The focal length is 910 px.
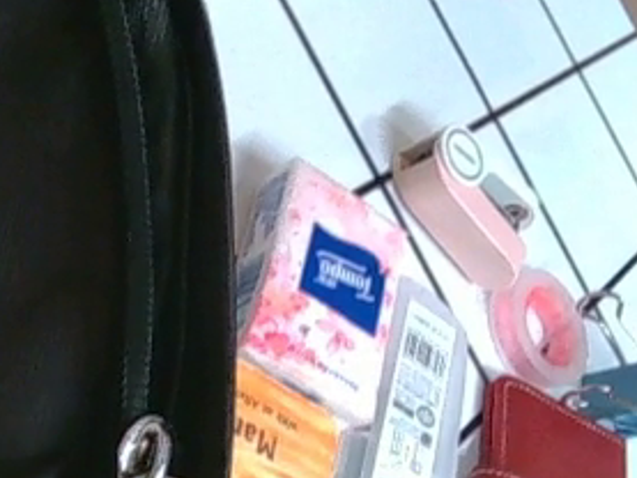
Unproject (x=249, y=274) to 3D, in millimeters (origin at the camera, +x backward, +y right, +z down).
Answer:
(-285, -22, 11)

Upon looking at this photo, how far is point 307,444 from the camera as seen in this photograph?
0.901 ft

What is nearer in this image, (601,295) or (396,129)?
(396,129)

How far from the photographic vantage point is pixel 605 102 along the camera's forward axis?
1.743 feet

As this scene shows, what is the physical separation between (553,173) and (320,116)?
0.154 metres

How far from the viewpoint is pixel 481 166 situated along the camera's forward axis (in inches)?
14.77

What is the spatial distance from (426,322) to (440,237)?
56mm

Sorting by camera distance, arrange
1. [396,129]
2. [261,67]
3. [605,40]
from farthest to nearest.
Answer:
1. [605,40]
2. [396,129]
3. [261,67]

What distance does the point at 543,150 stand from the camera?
468 mm

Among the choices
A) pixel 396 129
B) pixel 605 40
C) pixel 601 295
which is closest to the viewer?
pixel 396 129

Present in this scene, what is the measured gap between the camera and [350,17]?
396 millimetres

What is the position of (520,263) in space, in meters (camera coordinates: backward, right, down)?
(-0.380, 0.080, 0.010)

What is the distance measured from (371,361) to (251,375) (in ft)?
0.148

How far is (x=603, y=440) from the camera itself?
0.391 meters

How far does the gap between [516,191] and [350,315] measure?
12.7cm

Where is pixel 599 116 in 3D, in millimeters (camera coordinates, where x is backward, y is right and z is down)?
(-520, 149, -66)

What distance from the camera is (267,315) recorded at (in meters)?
0.271

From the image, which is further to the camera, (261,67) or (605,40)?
(605,40)

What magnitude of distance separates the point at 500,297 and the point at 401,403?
0.321 feet

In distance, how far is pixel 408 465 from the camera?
0.303 metres

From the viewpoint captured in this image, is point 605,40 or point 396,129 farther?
point 605,40

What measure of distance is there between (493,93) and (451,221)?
0.109m

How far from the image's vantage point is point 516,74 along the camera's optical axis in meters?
0.474
